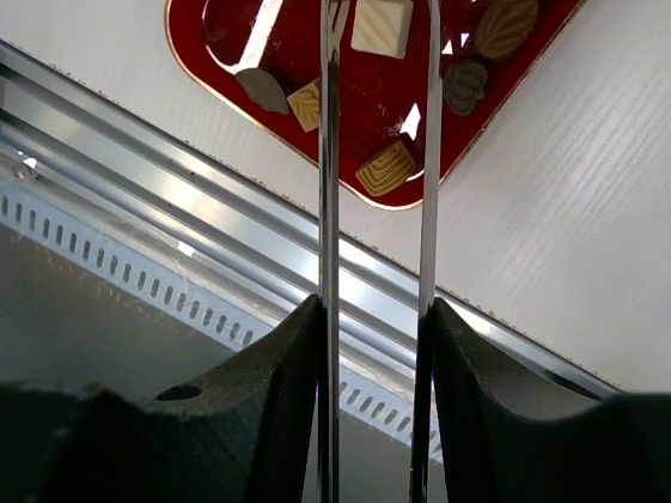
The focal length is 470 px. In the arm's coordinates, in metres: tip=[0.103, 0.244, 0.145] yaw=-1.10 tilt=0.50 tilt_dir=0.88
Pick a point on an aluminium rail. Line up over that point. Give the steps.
Aluminium rail: pixel (239, 238)
Going straight down, the gripper lands at: (424, 200)
Gap right in the picture ≈ -0.123 m
Gap up in the picture ≈ -0.041 m
Picture right, in the arm's axes = (cos(yaw), sin(yaw)) = (cos(-1.10), sin(-1.10)) = (0.454, -0.891)
Picture up, in the arm's axes = (-sin(yaw), cos(yaw)) = (0.891, 0.454)
Move = gap right × picture right + gap up × picture up = -0.123 × (0.454, -0.891) + (-0.041) × (0.891, 0.454) = (-0.092, 0.091) m
New position = tip + move = (0.103, 0.244) + (-0.092, 0.091) = (0.011, 0.335) m
Length of the move = √((-0.092)² + 0.091²) = 0.129 m
Lined up before moving (within 0.02 m)? 0.129 ≥ 0.02, so no
